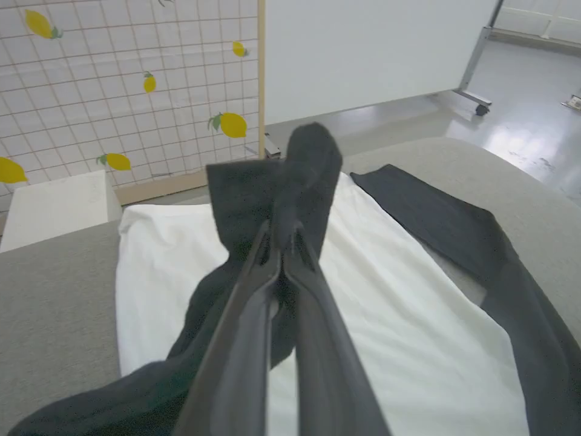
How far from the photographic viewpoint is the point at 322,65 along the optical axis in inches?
42.76

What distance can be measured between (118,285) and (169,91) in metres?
0.604

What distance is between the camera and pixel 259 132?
94.3cm

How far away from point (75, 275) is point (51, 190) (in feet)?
1.885

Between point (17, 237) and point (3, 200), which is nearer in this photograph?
point (17, 237)

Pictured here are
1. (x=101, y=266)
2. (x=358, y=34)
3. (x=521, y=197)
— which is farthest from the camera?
(x=358, y=34)

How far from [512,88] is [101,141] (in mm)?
2195

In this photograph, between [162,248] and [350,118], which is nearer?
[162,248]

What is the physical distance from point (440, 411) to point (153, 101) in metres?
0.818

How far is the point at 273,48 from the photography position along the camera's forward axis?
3.118ft

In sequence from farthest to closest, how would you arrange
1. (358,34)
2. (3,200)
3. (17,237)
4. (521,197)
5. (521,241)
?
(358,34) → (3,200) → (17,237) → (521,197) → (521,241)

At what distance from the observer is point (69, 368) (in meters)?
0.240

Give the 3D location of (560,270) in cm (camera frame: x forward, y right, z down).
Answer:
(37.2, 32.9, 6.5)

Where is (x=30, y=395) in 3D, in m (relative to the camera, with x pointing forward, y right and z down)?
(0.222, -0.213, 0.147)

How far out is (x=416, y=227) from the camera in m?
0.396

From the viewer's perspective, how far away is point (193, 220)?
0.370 m

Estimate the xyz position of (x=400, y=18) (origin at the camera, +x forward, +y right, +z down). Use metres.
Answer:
(1.105, 0.418, -0.757)

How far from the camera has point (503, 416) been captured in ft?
0.831

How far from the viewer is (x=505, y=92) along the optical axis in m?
1.723

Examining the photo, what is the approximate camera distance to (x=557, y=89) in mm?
1816

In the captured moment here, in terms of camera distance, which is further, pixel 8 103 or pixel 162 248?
pixel 8 103

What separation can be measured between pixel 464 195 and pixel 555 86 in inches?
83.97

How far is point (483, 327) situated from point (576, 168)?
136.7cm
